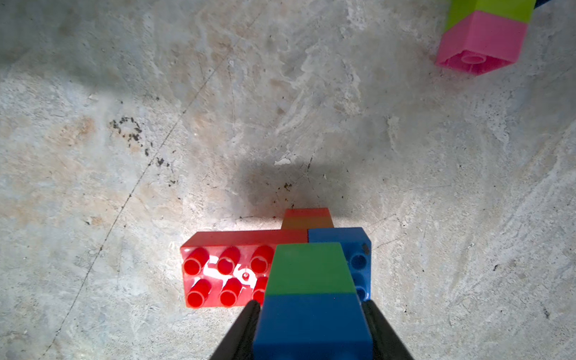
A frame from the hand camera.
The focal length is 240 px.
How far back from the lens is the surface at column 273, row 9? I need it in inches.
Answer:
about 6.2 inches
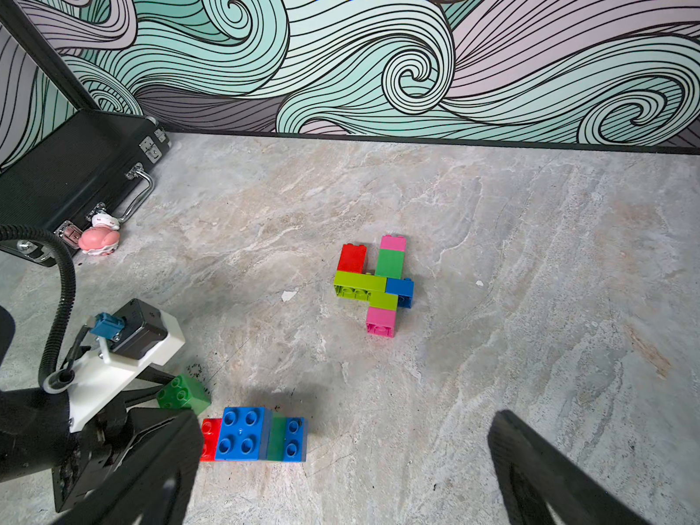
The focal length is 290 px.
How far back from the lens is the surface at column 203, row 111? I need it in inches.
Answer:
about 24.8 inches
